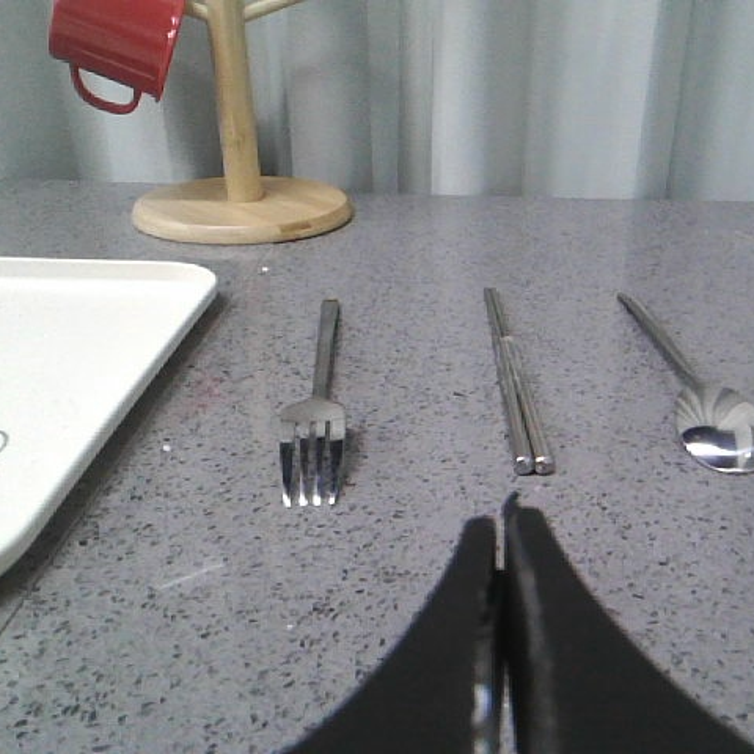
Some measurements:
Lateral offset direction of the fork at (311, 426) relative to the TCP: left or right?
left
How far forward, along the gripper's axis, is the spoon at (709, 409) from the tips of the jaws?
0.194 m
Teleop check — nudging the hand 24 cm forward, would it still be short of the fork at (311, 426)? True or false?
false
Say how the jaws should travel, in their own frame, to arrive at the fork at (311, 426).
left: 0.071 m / down: 0.054 m / forward: 0.164 m
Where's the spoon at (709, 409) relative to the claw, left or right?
right
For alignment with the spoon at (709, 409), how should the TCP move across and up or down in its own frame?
right: 0.085 m / down: 0.060 m
